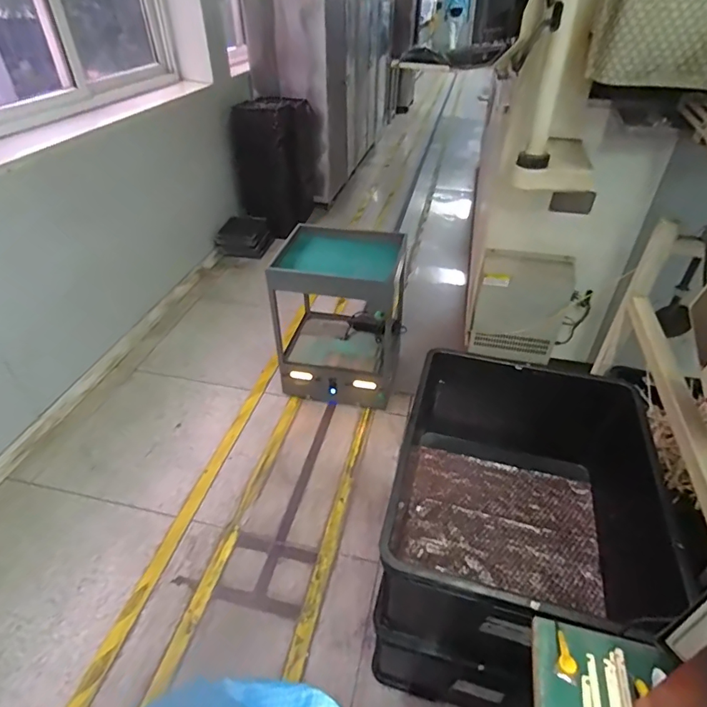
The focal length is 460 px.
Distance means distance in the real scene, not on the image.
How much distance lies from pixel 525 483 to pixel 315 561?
0.631 m

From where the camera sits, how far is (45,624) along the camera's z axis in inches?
48.20

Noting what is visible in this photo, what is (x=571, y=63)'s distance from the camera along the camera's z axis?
50.06 inches

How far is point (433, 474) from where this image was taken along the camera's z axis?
122.1 cm

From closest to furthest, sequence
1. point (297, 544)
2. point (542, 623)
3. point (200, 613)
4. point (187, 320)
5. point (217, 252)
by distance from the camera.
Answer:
point (542, 623) → point (200, 613) → point (297, 544) → point (187, 320) → point (217, 252)

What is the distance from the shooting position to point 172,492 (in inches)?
60.04

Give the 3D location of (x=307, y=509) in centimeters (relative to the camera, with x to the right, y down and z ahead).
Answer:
(-14.7, 50.1, 148.0)

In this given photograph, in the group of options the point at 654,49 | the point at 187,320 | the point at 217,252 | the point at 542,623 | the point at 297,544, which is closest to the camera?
the point at 542,623

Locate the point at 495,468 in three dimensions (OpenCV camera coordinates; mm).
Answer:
(385, 312, 1247)

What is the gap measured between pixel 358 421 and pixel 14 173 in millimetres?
1432

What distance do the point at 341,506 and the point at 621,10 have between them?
1423 millimetres

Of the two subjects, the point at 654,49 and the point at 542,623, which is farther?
the point at 654,49

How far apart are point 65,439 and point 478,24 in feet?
5.944

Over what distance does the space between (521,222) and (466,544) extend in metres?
1.070

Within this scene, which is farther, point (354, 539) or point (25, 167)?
point (25, 167)

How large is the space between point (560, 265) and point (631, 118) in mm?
502

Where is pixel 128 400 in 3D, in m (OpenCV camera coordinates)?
(-0.899, 0.189, 1.845)

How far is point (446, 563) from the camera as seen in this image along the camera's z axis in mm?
1038

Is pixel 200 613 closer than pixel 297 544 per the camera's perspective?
Yes

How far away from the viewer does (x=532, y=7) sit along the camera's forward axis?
3.280ft

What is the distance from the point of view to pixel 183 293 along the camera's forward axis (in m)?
2.525

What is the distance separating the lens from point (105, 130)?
1.852m

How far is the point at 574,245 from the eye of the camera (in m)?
1.574
